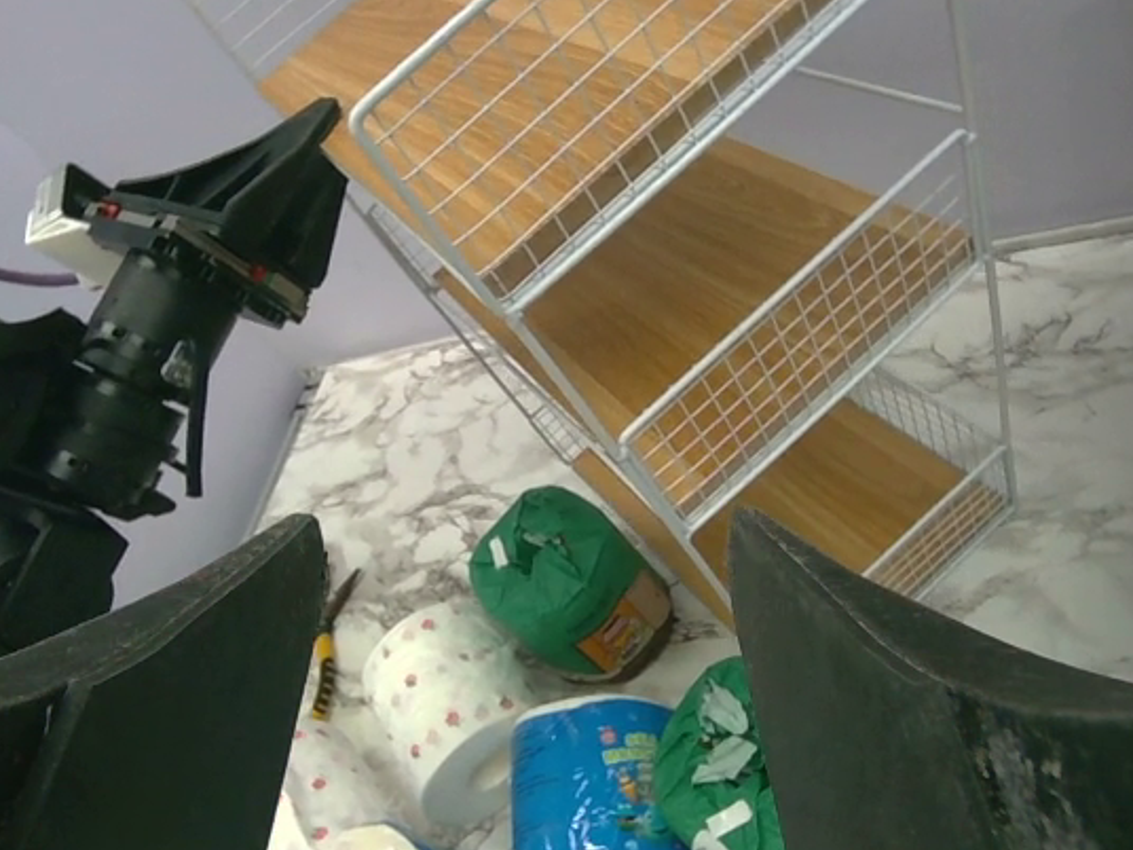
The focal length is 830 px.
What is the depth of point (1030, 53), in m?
0.55
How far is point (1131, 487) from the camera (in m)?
0.52
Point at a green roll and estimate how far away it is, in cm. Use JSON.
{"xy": [556, 574], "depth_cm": 54.3}
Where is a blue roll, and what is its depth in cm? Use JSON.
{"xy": [595, 844], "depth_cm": 45.2}
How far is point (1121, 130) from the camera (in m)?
0.58
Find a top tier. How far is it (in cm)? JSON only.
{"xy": [537, 121], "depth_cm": 27.7}
